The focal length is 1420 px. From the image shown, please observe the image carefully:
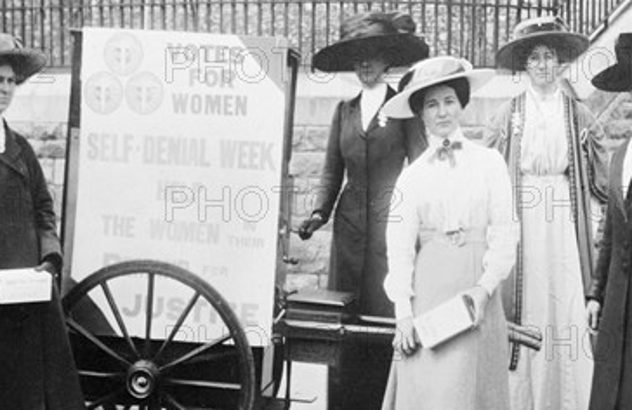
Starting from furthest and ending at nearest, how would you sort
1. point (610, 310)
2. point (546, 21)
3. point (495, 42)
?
point (495, 42)
point (546, 21)
point (610, 310)

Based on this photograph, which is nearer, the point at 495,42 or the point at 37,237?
the point at 37,237

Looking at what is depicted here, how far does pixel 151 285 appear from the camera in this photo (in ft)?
20.3

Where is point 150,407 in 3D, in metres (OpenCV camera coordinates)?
(-0.73, 0.90, 6.27)

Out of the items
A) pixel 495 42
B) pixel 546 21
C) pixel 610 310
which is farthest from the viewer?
pixel 495 42

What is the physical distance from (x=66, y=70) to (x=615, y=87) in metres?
7.32

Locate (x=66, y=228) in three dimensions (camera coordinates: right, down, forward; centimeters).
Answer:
(-113, 11, 644)

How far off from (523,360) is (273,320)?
49.7 inches

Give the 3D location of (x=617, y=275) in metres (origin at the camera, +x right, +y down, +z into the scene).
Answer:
(1.23, 0.29, 5.78)

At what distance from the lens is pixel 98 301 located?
21.1 ft

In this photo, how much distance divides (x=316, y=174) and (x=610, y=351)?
212 inches

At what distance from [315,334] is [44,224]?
1303 millimetres

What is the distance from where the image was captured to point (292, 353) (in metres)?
6.33

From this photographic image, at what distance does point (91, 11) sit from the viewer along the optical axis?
40.0ft

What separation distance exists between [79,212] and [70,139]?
332mm

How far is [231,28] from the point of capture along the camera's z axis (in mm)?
11740

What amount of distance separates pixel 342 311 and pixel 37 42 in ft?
24.5

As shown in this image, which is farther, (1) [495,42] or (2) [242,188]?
(1) [495,42]

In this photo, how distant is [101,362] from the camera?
646 cm

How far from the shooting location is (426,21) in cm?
1149

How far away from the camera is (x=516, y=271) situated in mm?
6810

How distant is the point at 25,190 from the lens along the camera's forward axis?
20.5 ft

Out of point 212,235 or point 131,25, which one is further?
point 131,25
